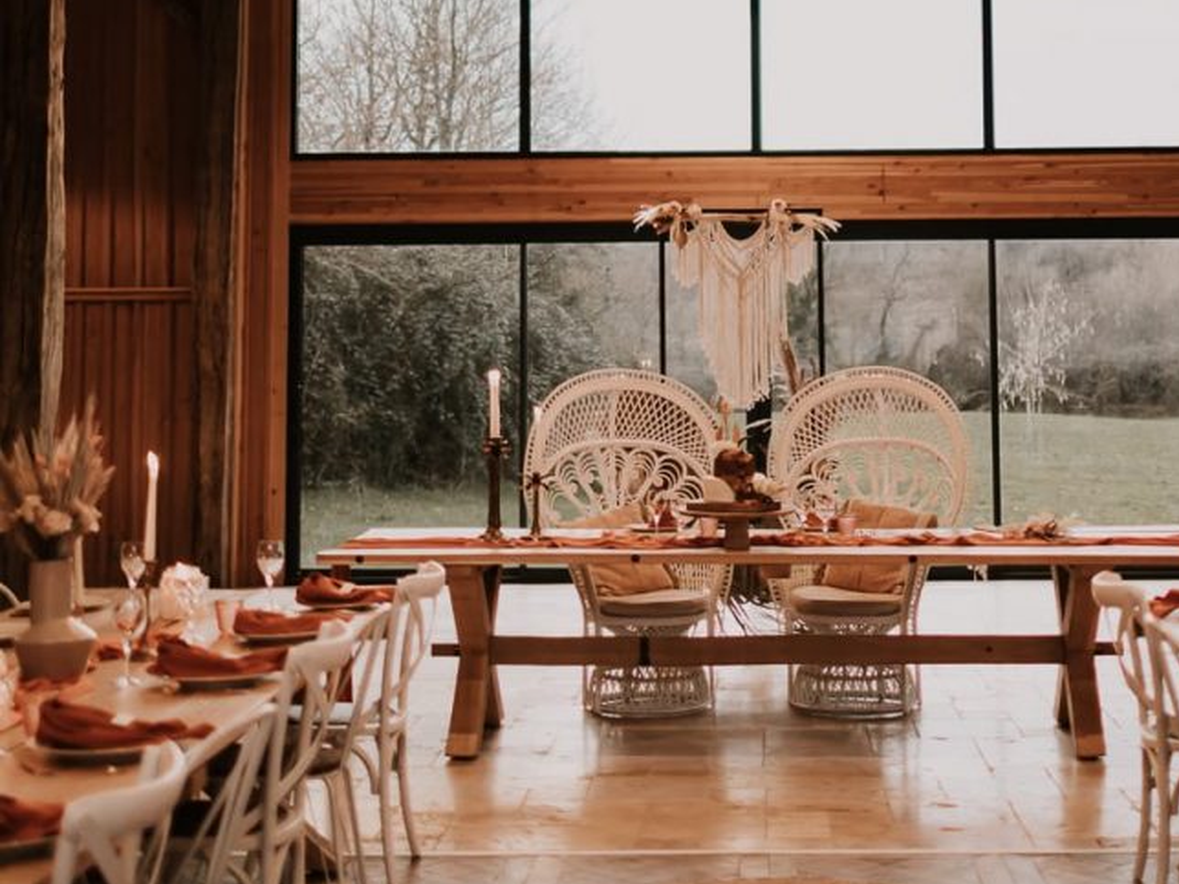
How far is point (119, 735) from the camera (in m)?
4.082
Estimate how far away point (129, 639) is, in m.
5.152
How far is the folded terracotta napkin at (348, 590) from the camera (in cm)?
632.4
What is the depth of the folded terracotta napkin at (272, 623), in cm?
558.2
